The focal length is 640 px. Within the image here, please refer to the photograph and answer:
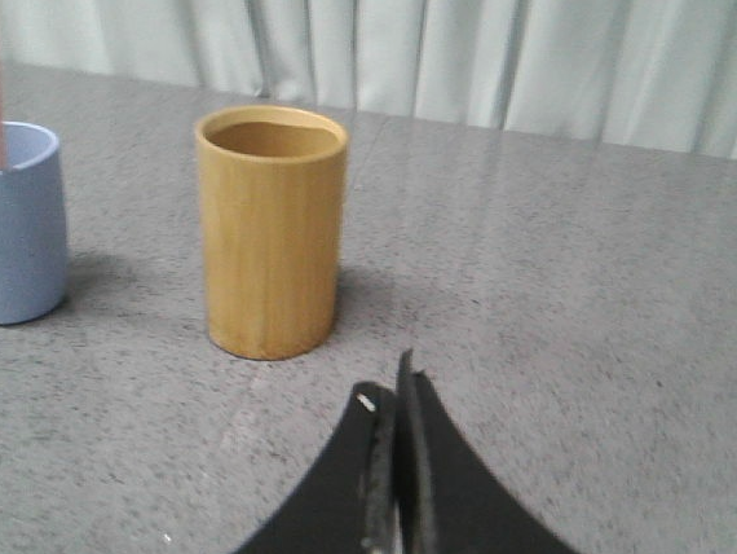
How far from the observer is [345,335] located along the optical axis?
40.4cm

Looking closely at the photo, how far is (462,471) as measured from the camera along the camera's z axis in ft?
0.269

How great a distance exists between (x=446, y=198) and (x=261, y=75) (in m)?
0.316

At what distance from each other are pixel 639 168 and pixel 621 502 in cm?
44.9

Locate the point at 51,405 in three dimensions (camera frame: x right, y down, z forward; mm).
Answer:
(-166, 67, 343)

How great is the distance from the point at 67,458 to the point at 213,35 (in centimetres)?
56.2

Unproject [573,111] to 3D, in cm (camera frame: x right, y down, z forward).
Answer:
(23.2, -18.7, 71.4)

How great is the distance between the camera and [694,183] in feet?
2.112

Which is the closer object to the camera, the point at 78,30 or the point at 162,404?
the point at 162,404

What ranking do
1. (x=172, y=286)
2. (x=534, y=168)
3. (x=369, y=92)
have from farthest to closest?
(x=369, y=92), (x=534, y=168), (x=172, y=286)

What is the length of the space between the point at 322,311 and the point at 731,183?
49.5 cm

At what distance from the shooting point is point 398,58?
71.7 cm

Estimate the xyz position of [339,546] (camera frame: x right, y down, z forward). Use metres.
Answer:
(-0.003, 0.028, 0.067)

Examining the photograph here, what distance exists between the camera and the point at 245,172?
314 millimetres

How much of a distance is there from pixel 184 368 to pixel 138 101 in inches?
18.24

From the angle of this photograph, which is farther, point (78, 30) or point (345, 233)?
point (78, 30)

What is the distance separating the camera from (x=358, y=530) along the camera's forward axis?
0.231 ft

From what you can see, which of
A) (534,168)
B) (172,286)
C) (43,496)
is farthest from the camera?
(534,168)

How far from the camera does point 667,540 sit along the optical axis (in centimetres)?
29.7

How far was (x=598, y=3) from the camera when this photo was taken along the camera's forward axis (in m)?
0.647

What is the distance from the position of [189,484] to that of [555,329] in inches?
9.76

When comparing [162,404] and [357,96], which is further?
[357,96]

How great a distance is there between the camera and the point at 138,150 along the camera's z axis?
24.41 inches
